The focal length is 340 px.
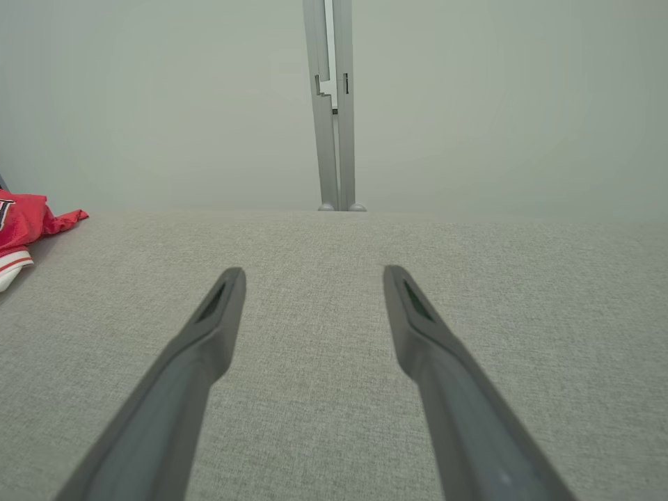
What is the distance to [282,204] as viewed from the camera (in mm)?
786

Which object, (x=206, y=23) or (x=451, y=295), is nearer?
(x=451, y=295)

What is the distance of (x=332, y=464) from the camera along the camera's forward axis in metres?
0.182

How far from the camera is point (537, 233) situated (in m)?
0.373

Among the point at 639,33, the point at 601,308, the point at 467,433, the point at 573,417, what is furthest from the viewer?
the point at 639,33

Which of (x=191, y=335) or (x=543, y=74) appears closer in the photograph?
(x=191, y=335)

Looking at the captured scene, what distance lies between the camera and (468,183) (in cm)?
69.3

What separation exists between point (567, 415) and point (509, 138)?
555mm

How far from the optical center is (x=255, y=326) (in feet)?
0.869

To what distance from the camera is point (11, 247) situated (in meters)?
0.342

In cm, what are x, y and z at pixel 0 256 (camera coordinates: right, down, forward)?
(-35.8, 0.7, 32.8)

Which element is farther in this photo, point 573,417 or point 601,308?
point 601,308

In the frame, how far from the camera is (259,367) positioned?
0.233 meters

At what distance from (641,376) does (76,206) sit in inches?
45.44

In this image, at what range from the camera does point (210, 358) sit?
0.079 metres

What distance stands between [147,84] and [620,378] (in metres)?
0.855

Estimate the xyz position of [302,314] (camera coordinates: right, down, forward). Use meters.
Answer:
(-0.025, 0.051, 0.273)

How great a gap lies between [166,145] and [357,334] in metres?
0.710

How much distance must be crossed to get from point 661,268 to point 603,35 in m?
0.429

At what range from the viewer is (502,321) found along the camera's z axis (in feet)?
0.857

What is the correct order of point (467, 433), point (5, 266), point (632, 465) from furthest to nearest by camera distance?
point (5, 266), point (632, 465), point (467, 433)

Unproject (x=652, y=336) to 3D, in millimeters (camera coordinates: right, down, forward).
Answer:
(217, 59, 247)

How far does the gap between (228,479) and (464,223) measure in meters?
0.333
